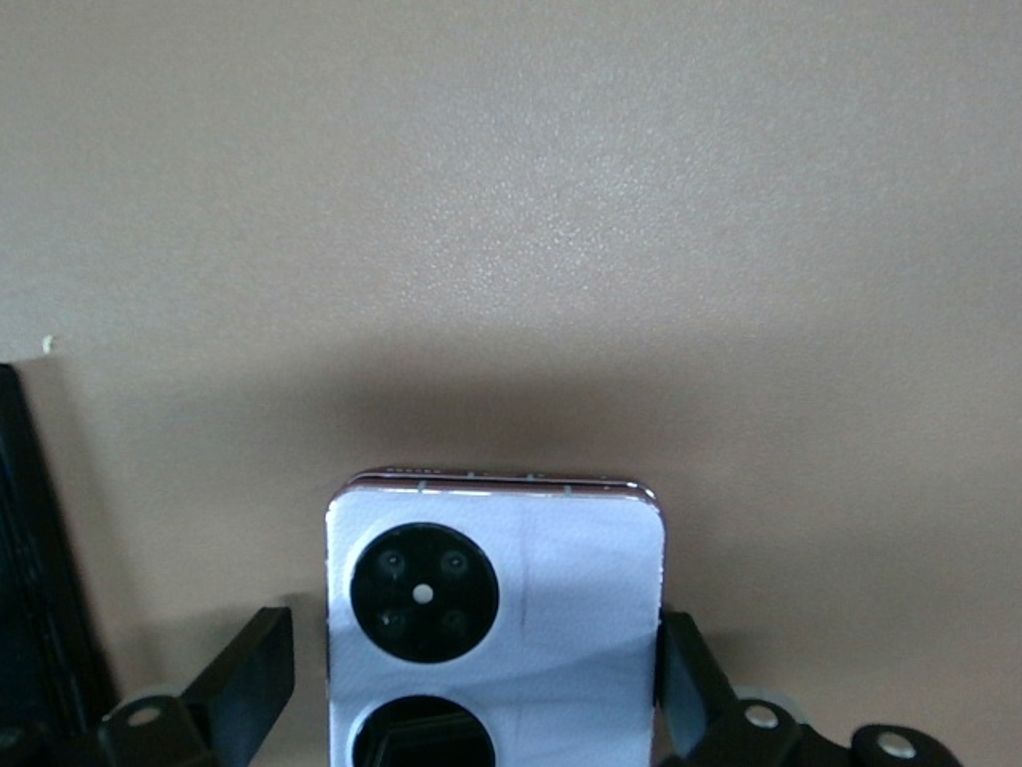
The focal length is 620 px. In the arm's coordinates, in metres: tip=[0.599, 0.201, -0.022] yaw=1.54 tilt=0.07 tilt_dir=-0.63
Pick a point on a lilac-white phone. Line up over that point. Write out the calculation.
Lilac-white phone: pixel (492, 617)
Where the gripper would land: (477, 624)
Gap right in the picture ≈ 0.006 m
Gap up in the picture ≈ 0.017 m
Picture right, in the arm's axes = (cos(yaw), sin(yaw)) = (cos(1.54), sin(1.54)) = (0.031, 1.000)
Picture up, in the arm's axes = (-sin(yaw), cos(yaw)) = (-1.000, 0.031)
Move = gap right × picture right + gap up × picture up = 0.006 × (0.031, 1.000) + 0.017 × (-1.000, 0.031) = (-0.017, 0.007) m
New position = tip + move = (0.599, 0.201) + (-0.017, 0.007) = (0.582, 0.208) m
Length of the move = √((-0.017)² + 0.007²) = 0.018 m
Lined up before moving (within 0.02 m)? 0.018 < 0.02, so yes
